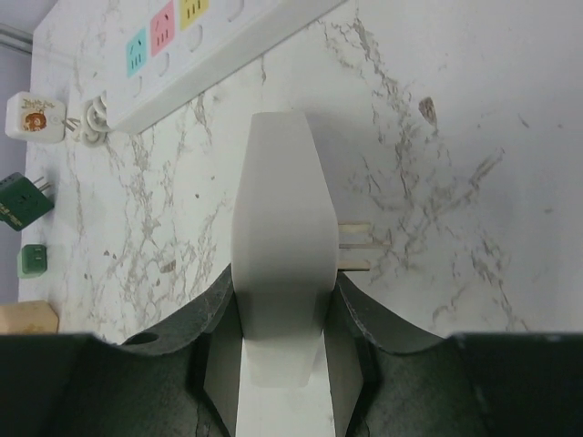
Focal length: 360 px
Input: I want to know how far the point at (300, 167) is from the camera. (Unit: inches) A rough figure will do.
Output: About 5 inches.
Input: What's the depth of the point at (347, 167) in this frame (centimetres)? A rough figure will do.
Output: About 20 centimetres.
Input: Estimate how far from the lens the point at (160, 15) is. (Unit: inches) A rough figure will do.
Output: About 11 inches.
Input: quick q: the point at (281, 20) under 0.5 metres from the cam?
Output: Yes.
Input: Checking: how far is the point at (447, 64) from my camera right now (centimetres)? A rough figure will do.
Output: About 17 centimetres.
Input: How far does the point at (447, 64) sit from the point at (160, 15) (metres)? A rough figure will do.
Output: About 0.23 metres.
